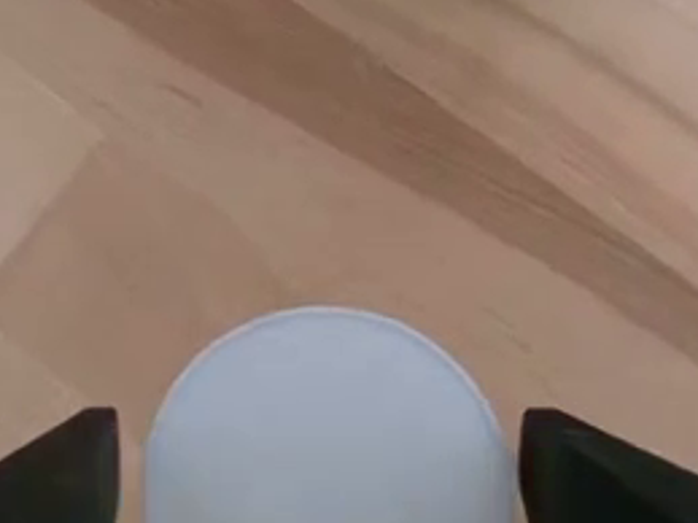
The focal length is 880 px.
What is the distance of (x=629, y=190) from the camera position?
188 mm

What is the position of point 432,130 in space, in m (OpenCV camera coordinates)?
(0.017, -0.027, 0.188)

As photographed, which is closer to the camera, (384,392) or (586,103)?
(384,392)

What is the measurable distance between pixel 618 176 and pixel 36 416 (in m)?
0.13

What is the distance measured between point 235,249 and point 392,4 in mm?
63

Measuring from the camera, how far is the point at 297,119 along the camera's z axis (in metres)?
0.19

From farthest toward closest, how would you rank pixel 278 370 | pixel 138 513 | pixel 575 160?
pixel 575 160, pixel 138 513, pixel 278 370

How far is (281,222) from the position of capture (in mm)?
182

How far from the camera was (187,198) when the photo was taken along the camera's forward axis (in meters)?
0.18

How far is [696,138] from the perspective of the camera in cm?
19.1

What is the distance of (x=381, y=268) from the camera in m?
0.18

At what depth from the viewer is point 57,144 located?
0.599 ft

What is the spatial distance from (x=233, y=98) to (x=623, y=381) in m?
0.10

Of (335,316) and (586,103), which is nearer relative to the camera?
(335,316)

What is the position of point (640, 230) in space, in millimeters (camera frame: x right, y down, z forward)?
(59, -6, 187)

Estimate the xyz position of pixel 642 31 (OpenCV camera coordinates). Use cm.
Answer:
(6.2, -4.9, 19.5)

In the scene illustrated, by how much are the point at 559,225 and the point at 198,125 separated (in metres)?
0.08

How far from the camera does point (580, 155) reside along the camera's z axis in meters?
0.19

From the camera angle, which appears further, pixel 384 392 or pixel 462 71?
pixel 462 71

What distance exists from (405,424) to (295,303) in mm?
75

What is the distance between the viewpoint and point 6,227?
179mm

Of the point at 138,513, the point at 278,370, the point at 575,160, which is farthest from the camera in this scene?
the point at 575,160
